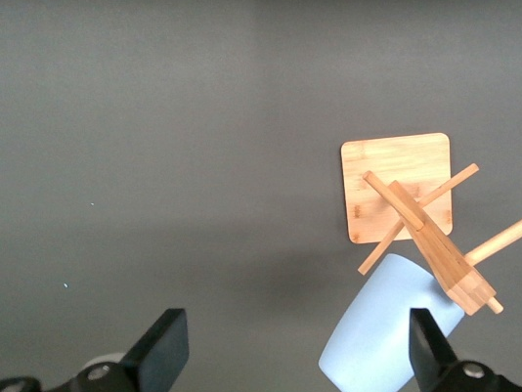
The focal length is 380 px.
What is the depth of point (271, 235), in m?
0.612
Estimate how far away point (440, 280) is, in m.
0.271
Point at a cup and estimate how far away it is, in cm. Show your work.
Location: (376, 344)
Endpoints: (337, 387), (433, 277)
Size in pixels = √((433 − 337)² + (387 − 277)²) = 146 px
Actual size ≈ 10.8 cm
Depth = focal length × actual size ÷ size in pixels = 380 × 10.8 ÷ 146 = 28.1 cm
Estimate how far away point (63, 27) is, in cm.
56.2
